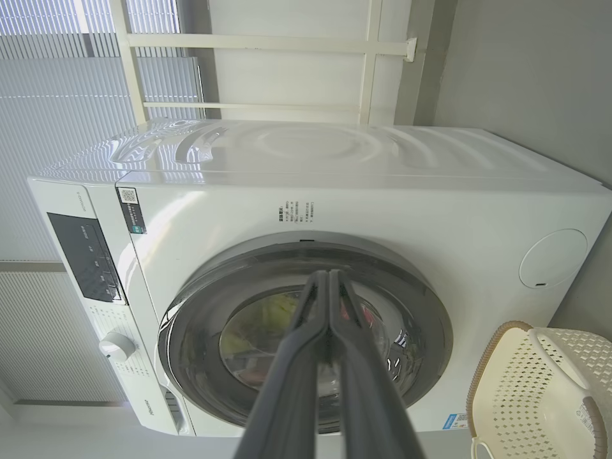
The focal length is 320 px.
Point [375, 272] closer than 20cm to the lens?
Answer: no
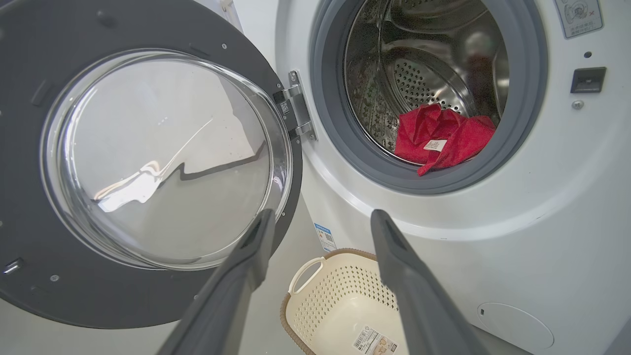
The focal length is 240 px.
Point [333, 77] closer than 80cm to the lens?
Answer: yes
